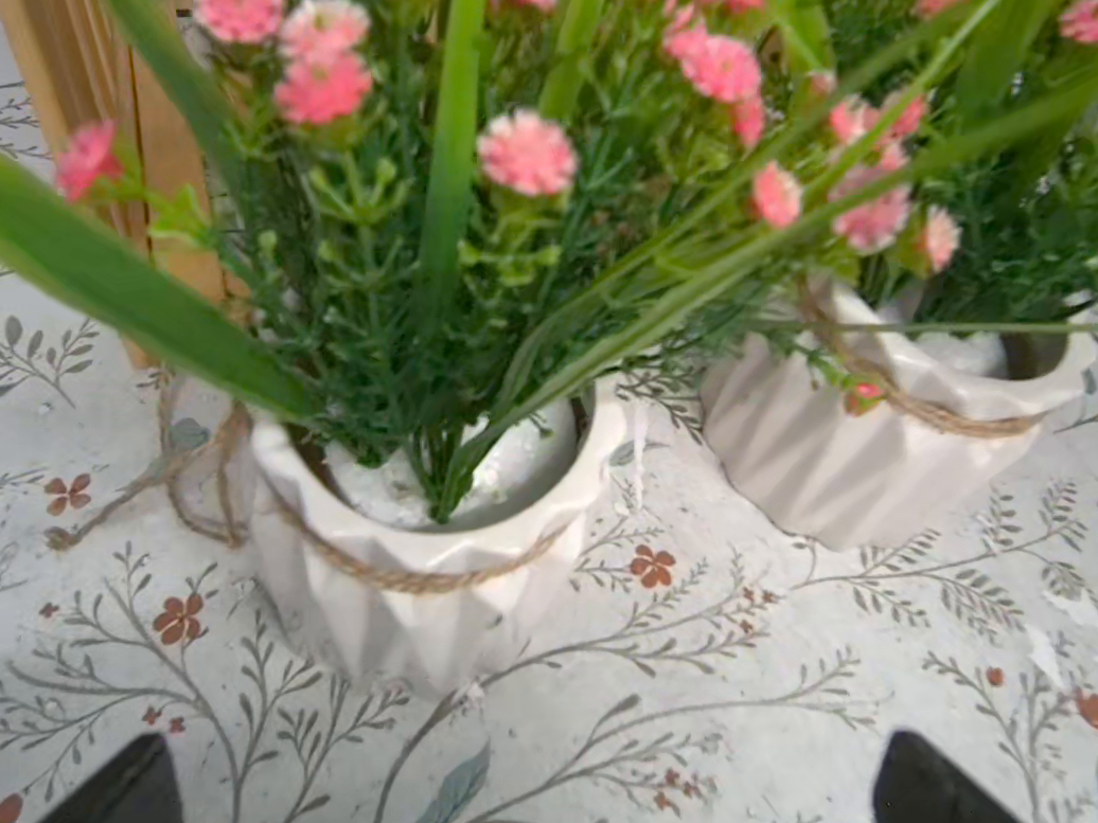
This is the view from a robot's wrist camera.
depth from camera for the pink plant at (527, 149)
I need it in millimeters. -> 74 mm
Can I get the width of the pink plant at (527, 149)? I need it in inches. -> 0.4 in
